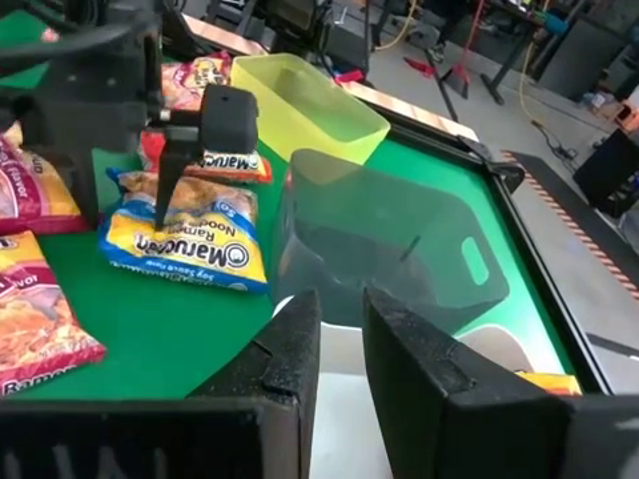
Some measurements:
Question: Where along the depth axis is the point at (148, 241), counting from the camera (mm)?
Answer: Approx. 315 millimeters.

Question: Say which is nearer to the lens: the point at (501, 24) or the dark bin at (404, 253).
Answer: The dark bin at (404, 253).

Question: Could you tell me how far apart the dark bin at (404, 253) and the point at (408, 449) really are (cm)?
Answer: Approx. 41.5 centimeters.

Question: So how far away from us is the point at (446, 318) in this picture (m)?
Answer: Approx. 0.366 meters.

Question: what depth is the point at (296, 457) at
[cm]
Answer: Approx. 6.0 centimeters.

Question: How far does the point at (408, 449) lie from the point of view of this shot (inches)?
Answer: Approx. 3.0 inches.

